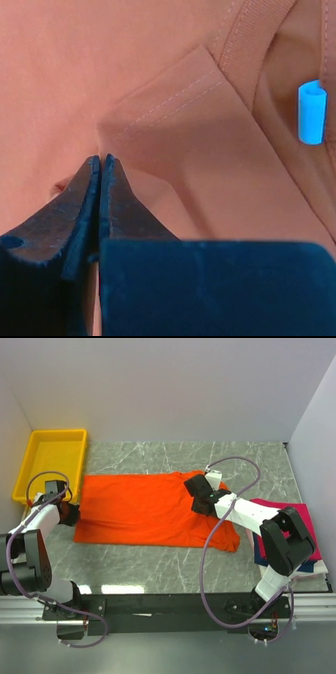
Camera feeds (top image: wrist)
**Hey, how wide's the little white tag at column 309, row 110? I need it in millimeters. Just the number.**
11

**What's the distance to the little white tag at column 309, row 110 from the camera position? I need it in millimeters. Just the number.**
176

